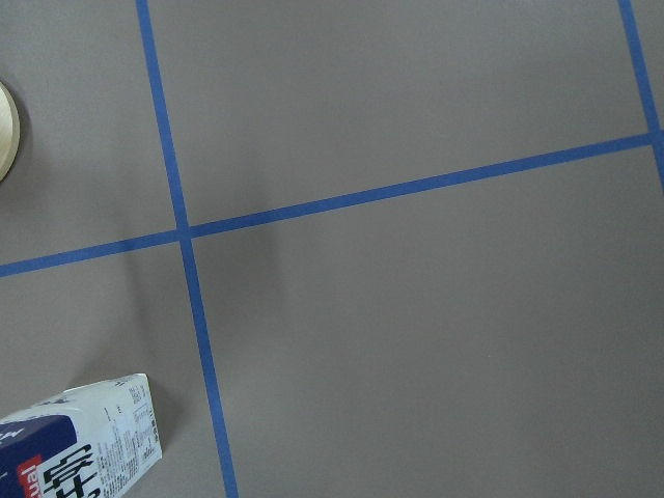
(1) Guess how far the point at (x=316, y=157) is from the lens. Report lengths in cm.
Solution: 40.9
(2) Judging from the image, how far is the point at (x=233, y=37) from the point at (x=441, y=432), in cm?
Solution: 37.6
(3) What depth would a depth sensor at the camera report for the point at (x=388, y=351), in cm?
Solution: 40.1
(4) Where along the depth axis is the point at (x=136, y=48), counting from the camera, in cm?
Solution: 41.8
